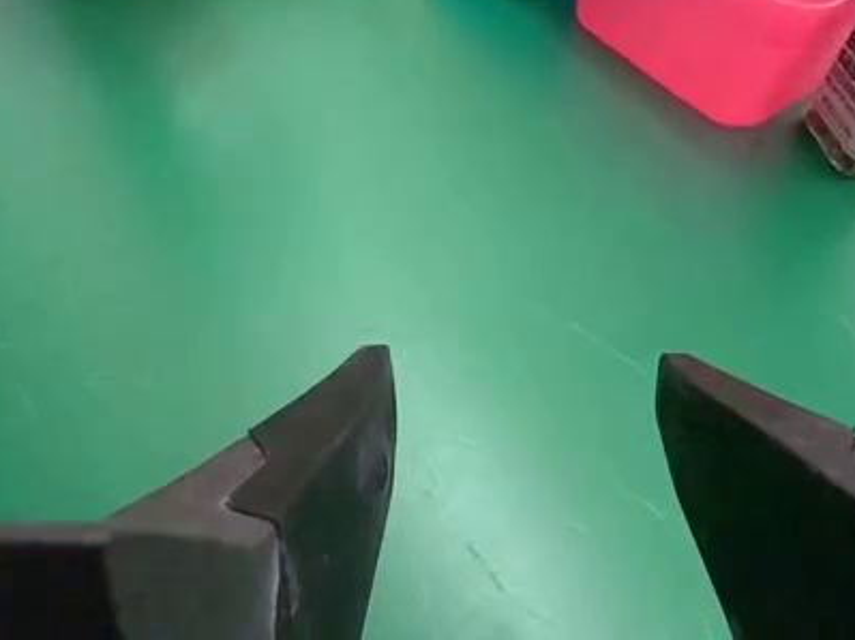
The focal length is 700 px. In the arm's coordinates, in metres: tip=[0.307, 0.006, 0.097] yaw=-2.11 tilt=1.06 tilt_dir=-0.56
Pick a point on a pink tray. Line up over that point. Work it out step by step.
Pink tray: at (746, 33)
Spot straight below the gripper: (495, 569)
Offset right in the image: about 0.099 m
Offset up in the image: about 0.184 m
Image right, in the arm's axes = (cos(yaw), sin(yaw)) = (cos(-2.11), sin(-2.11)) = (-0.513, -0.858)
Image up, in the arm's axes = (-sin(yaw), cos(yaw)) = (0.858, -0.513)
Move = offset right * image right + offset up * image up = 0.099 * (-0.513, -0.858) + 0.184 * (0.858, -0.513) = (0.107, -0.179) m
Target = tip + move = (0.307, 0.006) + (0.107, -0.179) = (0.414, -0.173) m
Length of the move = sqrt(0.107^2 + (-0.179)^2) = 0.209 m
Lined up to begin with (within 0.02 m)? 0.209 >= 0.02, so no
